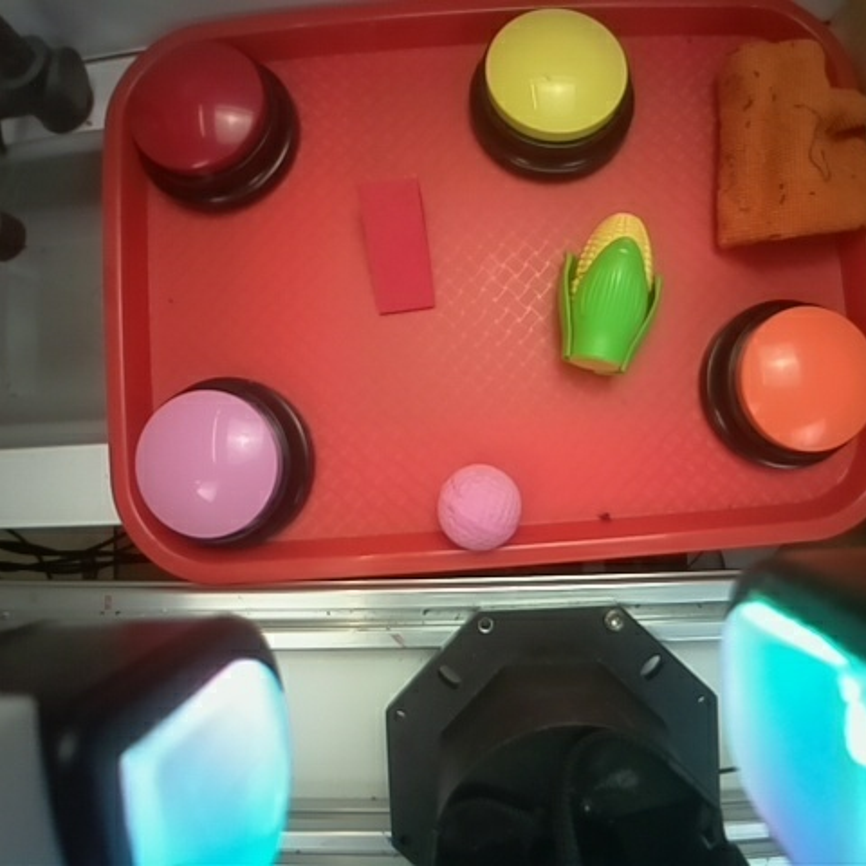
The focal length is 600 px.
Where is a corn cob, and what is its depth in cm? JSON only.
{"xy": [610, 298], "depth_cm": 26.7}
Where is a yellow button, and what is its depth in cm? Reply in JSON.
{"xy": [556, 71], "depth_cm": 28.0}
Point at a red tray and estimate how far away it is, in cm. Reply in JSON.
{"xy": [497, 552], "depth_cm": 29.0}
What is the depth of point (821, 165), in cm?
27.7
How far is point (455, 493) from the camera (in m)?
0.278
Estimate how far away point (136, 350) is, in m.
0.296
